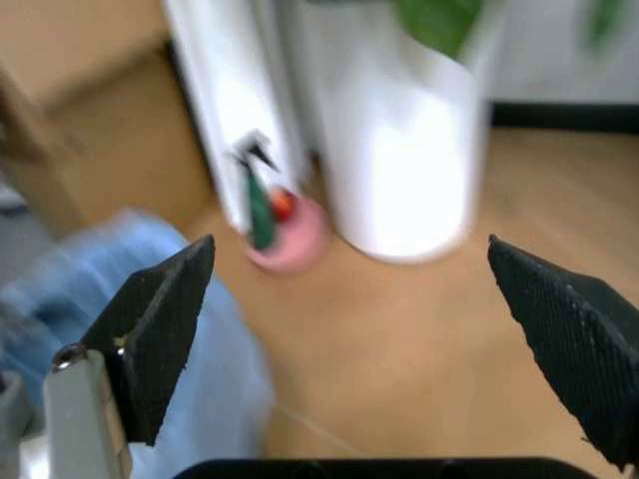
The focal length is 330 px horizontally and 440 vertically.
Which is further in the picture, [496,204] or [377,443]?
[496,204]

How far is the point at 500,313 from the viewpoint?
1.988 ft

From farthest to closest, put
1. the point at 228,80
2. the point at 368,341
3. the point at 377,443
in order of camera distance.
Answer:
the point at 228,80 > the point at 368,341 > the point at 377,443

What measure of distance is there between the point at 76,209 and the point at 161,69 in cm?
33.4

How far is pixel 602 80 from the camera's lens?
826 mm

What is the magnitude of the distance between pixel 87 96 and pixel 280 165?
455 mm

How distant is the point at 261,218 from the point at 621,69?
948 millimetres

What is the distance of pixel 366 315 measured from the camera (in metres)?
0.665

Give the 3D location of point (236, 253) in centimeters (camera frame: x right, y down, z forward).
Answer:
(-21.5, 2.6, 86.0)

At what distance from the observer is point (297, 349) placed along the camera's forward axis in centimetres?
64.9

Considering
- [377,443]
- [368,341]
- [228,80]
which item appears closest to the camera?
[377,443]

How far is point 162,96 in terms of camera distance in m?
0.852

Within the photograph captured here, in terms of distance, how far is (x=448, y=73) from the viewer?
1.792ft

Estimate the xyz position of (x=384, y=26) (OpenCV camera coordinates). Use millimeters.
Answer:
(108, -254, 505)

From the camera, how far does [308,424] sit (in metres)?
0.556

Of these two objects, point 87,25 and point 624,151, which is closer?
point 87,25

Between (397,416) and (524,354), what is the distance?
0.237 m

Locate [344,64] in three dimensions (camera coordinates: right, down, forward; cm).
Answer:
(5.1, -23.5, 56.8)

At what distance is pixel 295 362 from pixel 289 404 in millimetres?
65

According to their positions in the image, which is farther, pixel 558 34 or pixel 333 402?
pixel 558 34

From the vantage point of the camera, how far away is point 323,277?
0.750 metres

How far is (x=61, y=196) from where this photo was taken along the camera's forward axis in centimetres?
75.5

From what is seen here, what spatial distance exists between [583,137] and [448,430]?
0.765m
